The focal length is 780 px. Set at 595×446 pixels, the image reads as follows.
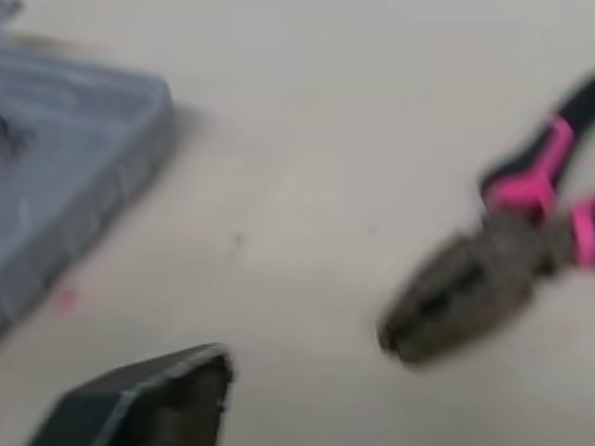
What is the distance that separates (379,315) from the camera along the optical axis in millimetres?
198

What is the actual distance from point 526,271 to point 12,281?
0.133 metres

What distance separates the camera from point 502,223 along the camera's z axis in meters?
0.203

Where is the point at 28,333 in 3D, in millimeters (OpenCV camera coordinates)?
(-68, 29, 212)

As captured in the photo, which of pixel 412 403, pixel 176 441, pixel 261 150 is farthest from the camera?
pixel 261 150

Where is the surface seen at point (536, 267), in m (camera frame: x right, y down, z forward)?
(0.063, 0.011, 0.199)

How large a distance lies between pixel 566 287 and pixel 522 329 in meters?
0.019

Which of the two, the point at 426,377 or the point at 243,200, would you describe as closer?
the point at 426,377

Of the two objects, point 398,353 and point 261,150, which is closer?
point 398,353

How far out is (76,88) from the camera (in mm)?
281

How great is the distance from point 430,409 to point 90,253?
0.110 m

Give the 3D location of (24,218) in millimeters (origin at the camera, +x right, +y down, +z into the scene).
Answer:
(-77, 0, 240)

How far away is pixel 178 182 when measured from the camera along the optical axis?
24.9cm

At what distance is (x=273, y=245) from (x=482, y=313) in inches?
2.49

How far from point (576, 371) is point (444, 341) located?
0.033 meters

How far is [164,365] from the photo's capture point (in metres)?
0.088

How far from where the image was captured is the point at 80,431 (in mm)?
70

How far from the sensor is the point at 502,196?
0.212m

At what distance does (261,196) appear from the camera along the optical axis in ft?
0.786

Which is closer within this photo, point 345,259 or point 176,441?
point 176,441

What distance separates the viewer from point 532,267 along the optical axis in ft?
0.653

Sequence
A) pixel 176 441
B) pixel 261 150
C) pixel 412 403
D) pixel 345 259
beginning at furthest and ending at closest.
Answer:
1. pixel 261 150
2. pixel 345 259
3. pixel 412 403
4. pixel 176 441

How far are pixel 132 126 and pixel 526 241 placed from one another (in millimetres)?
125
